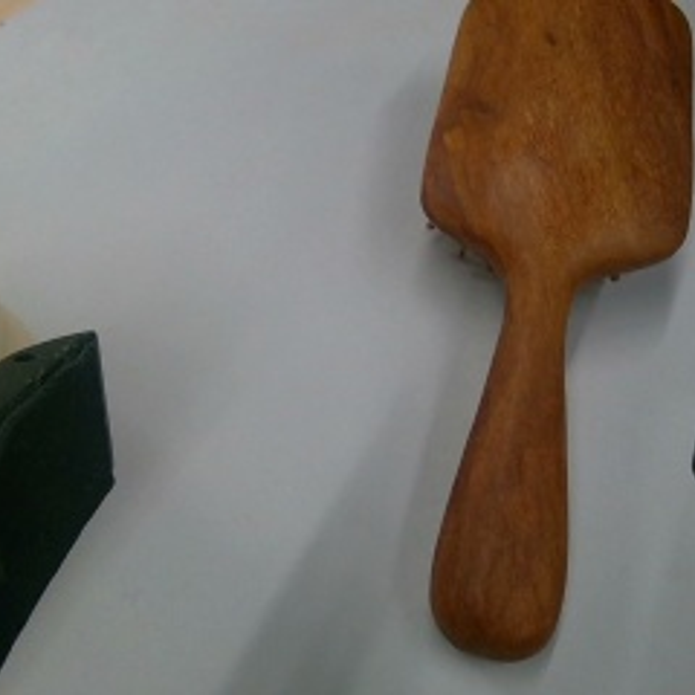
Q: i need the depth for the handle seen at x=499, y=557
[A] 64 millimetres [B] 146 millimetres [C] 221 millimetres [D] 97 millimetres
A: [B]
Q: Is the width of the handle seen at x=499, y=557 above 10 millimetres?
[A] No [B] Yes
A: [B]
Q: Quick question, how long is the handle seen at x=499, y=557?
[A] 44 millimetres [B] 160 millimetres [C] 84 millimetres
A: [C]
